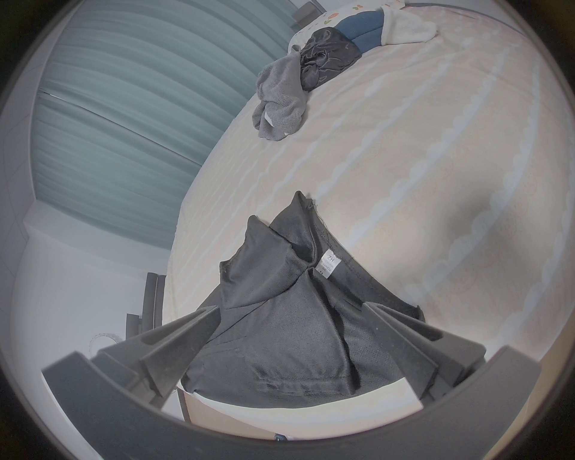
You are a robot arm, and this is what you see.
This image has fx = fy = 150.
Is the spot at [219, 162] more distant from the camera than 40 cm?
Yes.

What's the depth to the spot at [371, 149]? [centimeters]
Approx. 15.9 cm.

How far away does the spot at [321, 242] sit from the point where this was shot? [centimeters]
Approx. 17.2 cm.

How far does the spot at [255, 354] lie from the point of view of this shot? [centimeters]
Approx. 16.7 cm.

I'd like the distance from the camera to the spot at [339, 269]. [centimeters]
Approx. 14.7 cm.

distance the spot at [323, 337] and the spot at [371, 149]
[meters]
Approx. 0.210 m.

